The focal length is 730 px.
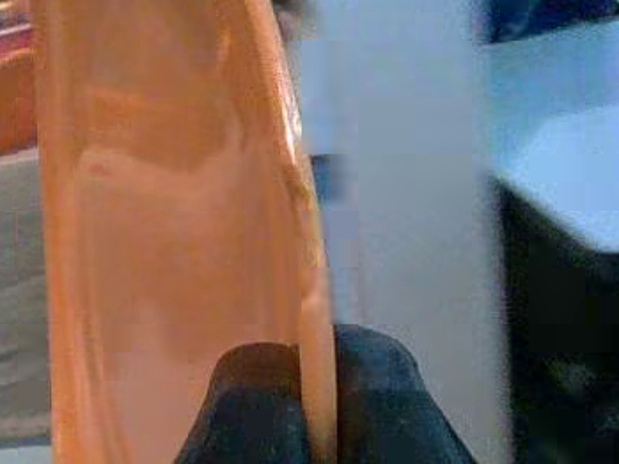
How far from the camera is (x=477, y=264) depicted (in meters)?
0.45

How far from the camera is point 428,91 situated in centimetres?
41.0

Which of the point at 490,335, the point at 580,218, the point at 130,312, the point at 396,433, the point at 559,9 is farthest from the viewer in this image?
the point at 559,9

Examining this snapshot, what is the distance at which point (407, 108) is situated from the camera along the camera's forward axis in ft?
1.35

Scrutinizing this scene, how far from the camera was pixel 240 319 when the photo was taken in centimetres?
14.1

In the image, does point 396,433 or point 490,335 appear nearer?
point 396,433

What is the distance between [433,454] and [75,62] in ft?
0.51

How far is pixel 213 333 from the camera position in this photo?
0.500ft

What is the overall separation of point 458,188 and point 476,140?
0.03 metres

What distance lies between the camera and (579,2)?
3.284 ft

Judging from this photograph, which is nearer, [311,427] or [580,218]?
[311,427]

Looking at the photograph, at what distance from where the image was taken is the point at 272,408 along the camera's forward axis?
0.230 feet

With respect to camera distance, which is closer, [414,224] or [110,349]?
[110,349]

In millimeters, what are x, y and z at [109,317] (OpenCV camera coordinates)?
(-55, 24, 194)

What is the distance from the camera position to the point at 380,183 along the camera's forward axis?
42.5cm

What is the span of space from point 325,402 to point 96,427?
0.14 m

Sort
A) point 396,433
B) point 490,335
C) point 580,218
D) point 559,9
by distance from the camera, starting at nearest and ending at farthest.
point 396,433, point 580,218, point 490,335, point 559,9

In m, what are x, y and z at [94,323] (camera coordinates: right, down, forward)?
(-0.061, 0.026, 0.200)

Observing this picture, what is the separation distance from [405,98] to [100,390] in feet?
0.88

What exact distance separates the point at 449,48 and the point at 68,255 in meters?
0.26

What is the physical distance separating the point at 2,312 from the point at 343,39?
272 millimetres

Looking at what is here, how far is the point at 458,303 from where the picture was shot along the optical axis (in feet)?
1.50

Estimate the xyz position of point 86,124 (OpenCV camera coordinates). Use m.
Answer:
(-0.060, -0.029, 0.192)
